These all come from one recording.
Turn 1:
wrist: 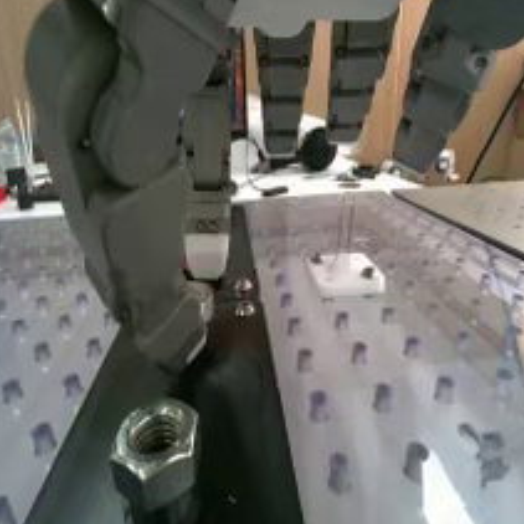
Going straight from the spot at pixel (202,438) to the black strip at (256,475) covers 0.8 in.
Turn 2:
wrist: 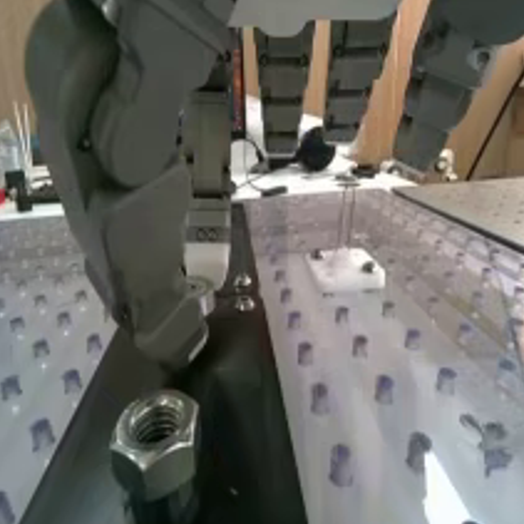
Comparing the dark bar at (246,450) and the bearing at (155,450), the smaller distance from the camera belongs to the bearing.
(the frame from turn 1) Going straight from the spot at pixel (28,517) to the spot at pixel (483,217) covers 14.2 in.
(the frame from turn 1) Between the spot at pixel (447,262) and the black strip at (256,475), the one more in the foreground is the black strip at (256,475).
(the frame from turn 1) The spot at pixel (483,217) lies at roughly 12.4 in from the camera.
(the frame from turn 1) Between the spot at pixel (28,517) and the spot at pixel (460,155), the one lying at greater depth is the spot at pixel (460,155).
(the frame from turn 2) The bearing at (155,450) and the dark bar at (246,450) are 1.2 in apart.
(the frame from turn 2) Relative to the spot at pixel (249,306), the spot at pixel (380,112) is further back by 90.2 in.
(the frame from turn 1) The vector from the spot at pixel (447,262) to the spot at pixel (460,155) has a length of 113.5 in.
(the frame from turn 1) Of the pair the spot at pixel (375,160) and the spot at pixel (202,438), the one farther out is the spot at pixel (375,160).
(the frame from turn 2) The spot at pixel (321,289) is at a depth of 7.5 in.
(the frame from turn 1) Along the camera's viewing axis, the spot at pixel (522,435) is 4.2 in out.
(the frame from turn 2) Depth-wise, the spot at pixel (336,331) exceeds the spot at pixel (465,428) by 2.0 in.
